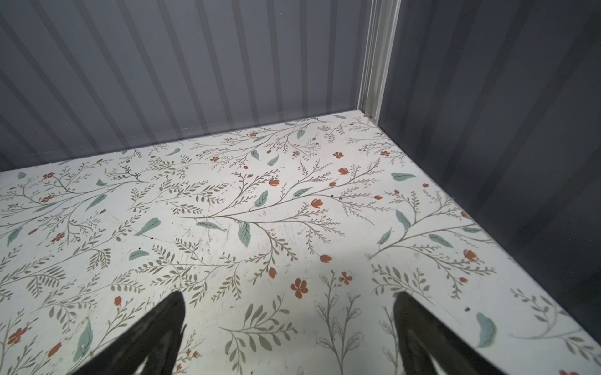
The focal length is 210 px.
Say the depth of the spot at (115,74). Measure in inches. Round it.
About 14 inches.

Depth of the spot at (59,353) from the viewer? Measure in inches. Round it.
Around 7 inches.

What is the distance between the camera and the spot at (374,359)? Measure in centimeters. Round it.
Estimated at 16 centimeters.

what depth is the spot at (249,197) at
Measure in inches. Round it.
12 inches, roughly.

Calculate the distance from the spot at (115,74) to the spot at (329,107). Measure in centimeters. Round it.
Roughly 41 centimeters.

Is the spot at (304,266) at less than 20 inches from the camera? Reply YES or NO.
YES

